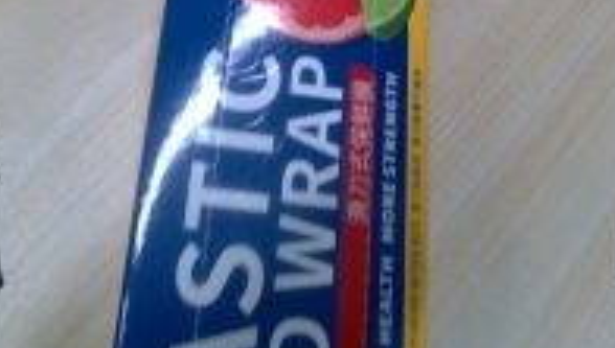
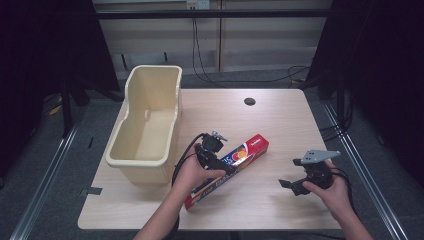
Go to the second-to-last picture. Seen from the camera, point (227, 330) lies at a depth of 10.8 cm.
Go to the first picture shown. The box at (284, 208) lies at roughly 11.4 cm from the camera.
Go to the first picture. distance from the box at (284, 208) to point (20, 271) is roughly 7.2 cm
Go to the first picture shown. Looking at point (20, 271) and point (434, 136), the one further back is point (434, 136).
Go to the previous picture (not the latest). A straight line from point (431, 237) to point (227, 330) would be 8.4 cm long.
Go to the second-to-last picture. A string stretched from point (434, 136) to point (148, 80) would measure 7.7 cm.
